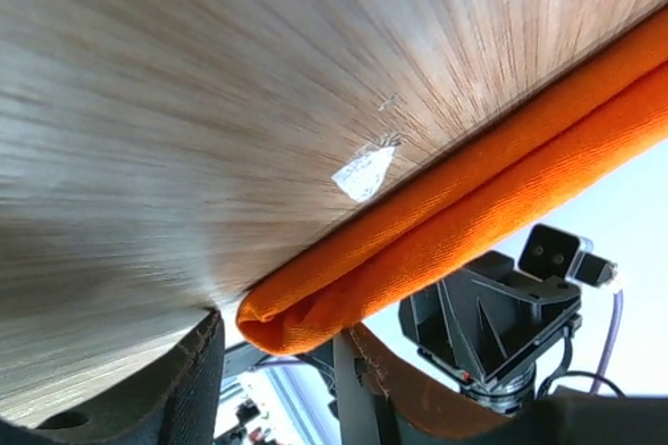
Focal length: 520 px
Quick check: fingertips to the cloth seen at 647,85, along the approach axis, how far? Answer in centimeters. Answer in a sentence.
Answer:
Looking down the gripper's axis, the fingertips are behind the cloth seen at 647,85 by 0.7 centimeters.
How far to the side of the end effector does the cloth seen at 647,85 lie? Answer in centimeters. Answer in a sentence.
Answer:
Lining my fingers up with the cloth seen at 647,85 takes a sideways move of 7.2 centimeters to the right.
